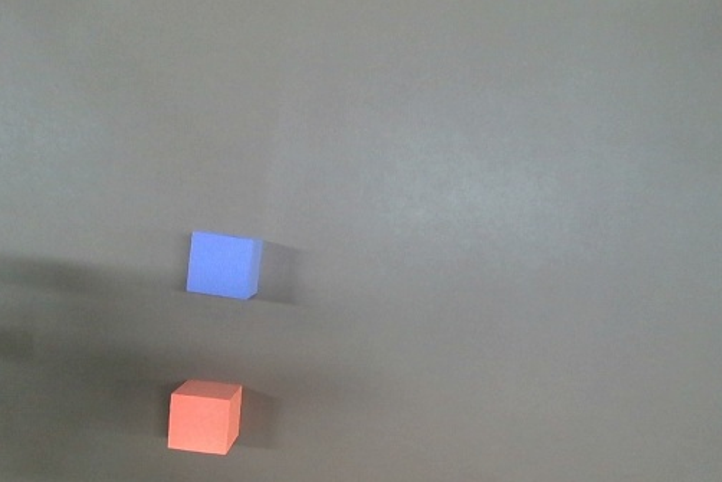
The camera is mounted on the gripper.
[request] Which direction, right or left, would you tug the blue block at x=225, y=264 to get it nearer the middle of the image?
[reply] right
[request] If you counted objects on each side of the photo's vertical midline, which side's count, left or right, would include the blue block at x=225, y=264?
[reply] left
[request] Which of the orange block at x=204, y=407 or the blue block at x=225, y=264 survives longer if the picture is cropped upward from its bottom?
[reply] the blue block
